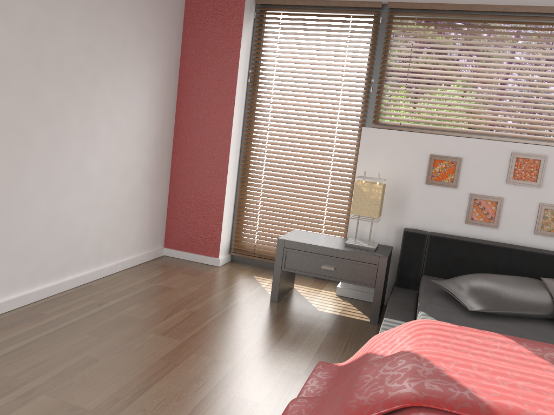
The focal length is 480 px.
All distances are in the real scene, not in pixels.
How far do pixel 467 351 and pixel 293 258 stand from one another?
4.63 feet

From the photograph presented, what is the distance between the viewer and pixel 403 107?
3513 millimetres

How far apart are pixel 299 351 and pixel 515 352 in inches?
39.5

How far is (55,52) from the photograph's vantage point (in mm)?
2560

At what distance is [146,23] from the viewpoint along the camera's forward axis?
3274 millimetres

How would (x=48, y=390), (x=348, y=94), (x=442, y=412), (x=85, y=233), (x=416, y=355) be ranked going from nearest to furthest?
(x=442, y=412)
(x=416, y=355)
(x=48, y=390)
(x=85, y=233)
(x=348, y=94)

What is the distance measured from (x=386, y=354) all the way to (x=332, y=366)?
436 mm

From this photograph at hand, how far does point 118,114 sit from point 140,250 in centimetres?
106

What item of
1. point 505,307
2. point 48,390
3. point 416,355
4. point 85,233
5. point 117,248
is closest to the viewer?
point 416,355

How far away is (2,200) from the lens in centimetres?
238

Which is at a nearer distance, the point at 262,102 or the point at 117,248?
the point at 117,248

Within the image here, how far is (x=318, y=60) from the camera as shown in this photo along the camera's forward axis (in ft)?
12.0

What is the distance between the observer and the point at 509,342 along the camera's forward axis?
6.37ft

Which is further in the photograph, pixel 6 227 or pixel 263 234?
pixel 263 234

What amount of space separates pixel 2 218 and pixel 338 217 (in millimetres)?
2236

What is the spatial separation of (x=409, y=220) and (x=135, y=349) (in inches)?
76.5

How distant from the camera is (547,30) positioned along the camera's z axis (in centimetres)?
313

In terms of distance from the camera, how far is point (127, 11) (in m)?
3.07

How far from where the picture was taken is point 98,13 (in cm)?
282

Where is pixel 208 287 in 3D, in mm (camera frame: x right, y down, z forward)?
(-466, 547, 3264)

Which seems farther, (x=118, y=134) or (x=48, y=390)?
(x=118, y=134)

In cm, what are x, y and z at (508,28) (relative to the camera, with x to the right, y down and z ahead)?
(155, -120, 320)

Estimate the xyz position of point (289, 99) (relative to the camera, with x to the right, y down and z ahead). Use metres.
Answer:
(0.09, -0.83, 3.70)
